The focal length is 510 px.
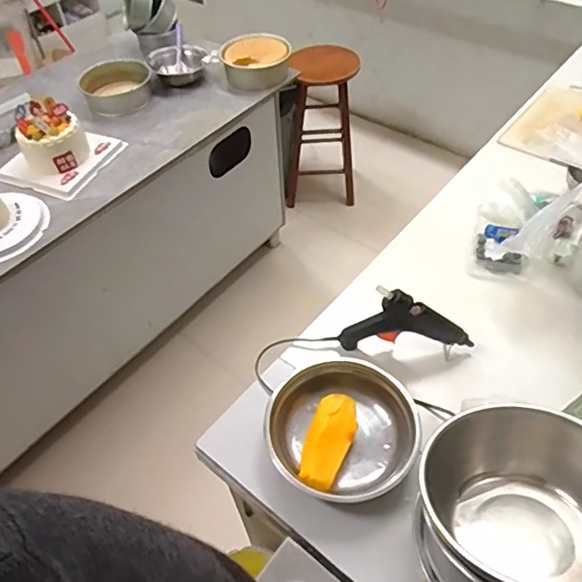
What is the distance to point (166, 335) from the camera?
6.183 feet

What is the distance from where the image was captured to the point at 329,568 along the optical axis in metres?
0.694

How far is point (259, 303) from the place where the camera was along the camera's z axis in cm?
199.5

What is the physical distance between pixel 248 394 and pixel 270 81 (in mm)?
1122

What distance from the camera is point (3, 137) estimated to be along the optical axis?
133.0 cm

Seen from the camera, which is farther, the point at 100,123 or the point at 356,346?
the point at 100,123

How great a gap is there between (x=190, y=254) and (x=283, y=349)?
37.78 inches

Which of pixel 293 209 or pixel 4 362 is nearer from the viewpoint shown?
pixel 4 362

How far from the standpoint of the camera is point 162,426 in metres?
1.900

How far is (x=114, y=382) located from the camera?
1867mm

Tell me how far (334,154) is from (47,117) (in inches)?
58.51

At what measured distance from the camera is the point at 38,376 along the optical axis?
4.924 ft

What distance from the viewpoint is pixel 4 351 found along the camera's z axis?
1.390m

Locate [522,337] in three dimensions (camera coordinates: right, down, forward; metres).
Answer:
(0.398, 0.080, 0.895)

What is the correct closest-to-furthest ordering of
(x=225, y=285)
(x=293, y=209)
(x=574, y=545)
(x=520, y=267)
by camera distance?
(x=574, y=545) < (x=520, y=267) < (x=225, y=285) < (x=293, y=209)

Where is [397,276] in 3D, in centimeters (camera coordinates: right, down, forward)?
(20.5, -2.7, 99.5)

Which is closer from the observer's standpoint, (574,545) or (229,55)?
(574,545)

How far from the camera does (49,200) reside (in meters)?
1.285

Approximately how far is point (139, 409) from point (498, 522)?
1.517m

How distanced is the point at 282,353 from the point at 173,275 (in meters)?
0.930

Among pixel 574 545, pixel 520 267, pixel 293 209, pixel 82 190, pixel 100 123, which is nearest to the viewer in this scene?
pixel 574 545

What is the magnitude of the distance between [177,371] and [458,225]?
49.05 inches

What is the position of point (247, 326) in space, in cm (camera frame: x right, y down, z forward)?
(-16.8, 13.5, 196.2)
